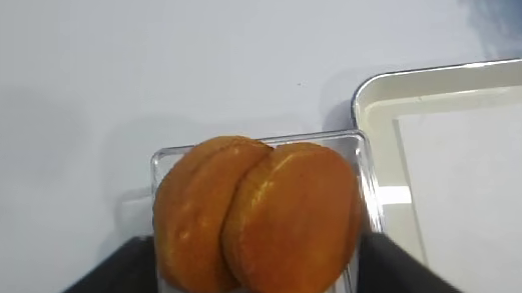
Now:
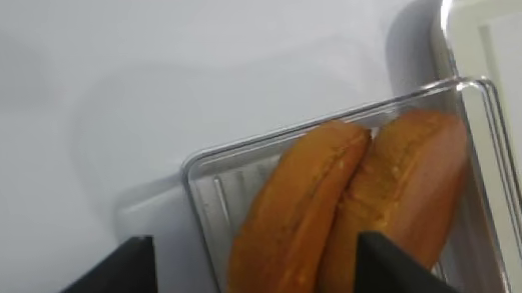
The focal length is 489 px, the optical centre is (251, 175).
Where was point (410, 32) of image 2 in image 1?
[342, 118]
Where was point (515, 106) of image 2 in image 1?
[421, 178]
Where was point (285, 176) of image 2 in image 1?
[198, 149]
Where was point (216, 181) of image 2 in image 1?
hidden
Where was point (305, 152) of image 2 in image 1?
[215, 140]
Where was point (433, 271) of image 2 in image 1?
[342, 291]
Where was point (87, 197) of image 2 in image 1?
[101, 191]
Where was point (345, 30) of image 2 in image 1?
[295, 111]
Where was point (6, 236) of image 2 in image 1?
[44, 207]
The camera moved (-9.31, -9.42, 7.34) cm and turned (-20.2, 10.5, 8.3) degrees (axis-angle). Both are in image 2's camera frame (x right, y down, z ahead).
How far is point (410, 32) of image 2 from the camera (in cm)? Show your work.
Match in image 1: (342, 118)
Lens distortion: small
Corrected for the turn = (342, 118) rotated by (20.2, -10.5, -8.3) degrees = (232, -77)
Disparity in x = 232 - 410 = -178 px
Pixels from centre = 232 - 251 = -19 px
Depth = (focal length · move right - pixels from centre · move ahead) / disparity = (489 · (-9.31) - (-19) · 7.34) / (-178) = (-4552.59 - (-139.46)) / (-178) = -4413.13 / (-178) = 24.8 cm
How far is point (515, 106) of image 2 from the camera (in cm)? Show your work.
Match in image 1: (421, 178)
Lens distortion: small
Corrected for the turn = (421, 178) rotated by (20.2, -10.5, -8.3) degrees = (319, -17)
Disparity in x = 319 - 515 = -196 px
Pixels from centre = 319 - 251 = 68 px
Depth = (focal length · move right - pixels from centre · move ahead) / disparity = (489 · (-9.31) - 68 · 7.34) / (-196) = (-4552.59 - 499.12) / (-196) = -5051.71 / (-196) = 25.8 cm
